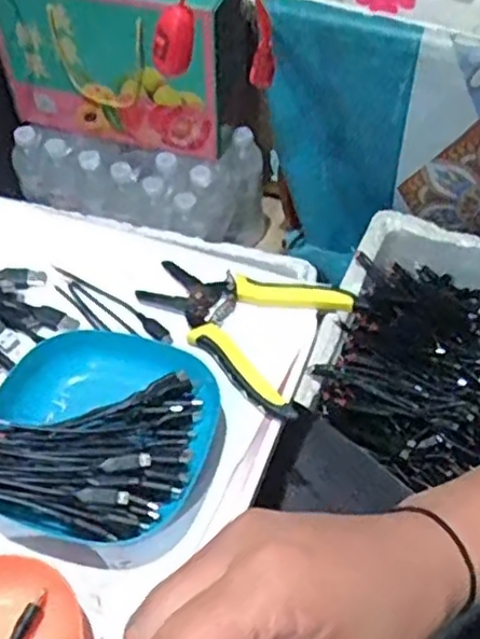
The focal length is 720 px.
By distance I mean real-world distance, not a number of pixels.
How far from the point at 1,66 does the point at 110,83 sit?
6.77 inches

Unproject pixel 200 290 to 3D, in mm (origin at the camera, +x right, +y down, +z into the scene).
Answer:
(-29, -22, 533)

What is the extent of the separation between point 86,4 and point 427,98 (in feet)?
1.499

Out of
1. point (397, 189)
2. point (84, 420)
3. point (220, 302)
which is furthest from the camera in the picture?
point (397, 189)

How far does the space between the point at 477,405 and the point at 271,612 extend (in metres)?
0.561

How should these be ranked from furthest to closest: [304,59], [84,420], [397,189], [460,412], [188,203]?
[188,203] > [397,189] > [304,59] > [460,412] > [84,420]

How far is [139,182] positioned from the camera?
1.055 meters

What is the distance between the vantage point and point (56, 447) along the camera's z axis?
444 millimetres

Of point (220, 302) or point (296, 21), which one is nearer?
point (220, 302)

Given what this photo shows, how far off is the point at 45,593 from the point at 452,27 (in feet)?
2.225

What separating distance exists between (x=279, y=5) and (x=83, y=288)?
41.5 cm

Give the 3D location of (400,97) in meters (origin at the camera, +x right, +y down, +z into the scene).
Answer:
(0.178, -0.246, 0.785)

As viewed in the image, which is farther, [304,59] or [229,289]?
[304,59]

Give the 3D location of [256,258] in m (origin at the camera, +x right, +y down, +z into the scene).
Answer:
(0.022, -0.081, 0.944)

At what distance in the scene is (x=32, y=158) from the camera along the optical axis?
110.8 cm

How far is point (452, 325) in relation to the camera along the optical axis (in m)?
0.756

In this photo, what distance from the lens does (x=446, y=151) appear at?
82.5cm

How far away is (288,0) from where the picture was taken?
764 millimetres

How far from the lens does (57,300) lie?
1.781 feet

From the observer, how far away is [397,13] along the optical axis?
2.429 feet

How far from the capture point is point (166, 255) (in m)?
0.563

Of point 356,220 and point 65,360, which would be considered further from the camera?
point 356,220

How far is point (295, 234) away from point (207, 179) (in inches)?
6.40
